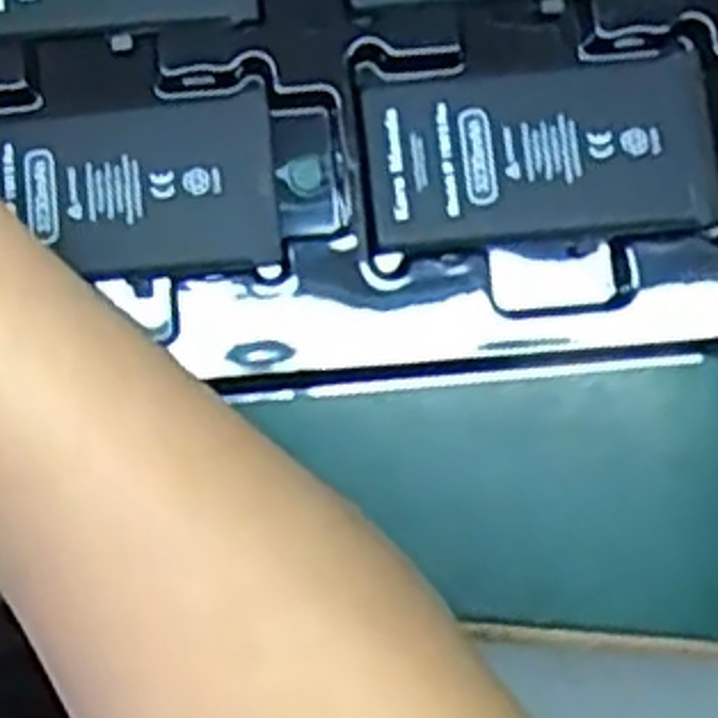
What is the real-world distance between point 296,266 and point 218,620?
9.5 centimetres

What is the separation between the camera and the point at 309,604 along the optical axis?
25.8 centimetres

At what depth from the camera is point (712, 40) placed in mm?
317

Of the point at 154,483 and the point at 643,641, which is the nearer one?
the point at 154,483

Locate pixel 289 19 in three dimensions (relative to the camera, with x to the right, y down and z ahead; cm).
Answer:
(-1.7, -8.5, 31.3)

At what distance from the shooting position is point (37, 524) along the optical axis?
0.25 m

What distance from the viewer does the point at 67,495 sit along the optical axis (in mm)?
246

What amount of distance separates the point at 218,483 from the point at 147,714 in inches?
1.76

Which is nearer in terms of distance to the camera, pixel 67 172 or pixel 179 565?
pixel 179 565

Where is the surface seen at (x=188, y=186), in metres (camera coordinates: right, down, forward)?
(-0.042, -0.042, 0.312)

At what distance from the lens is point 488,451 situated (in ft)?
1.04

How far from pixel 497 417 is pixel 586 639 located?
5.7 cm

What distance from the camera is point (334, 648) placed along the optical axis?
257mm

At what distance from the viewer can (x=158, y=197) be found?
1.023 ft

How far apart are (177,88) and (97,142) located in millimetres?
24

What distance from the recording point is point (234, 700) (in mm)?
252

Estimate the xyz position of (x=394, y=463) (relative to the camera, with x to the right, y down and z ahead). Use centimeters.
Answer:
(0.8, 2.4, 31.6)

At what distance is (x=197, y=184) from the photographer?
1.023 feet

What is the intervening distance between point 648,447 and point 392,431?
0.06 m

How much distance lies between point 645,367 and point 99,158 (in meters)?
0.14
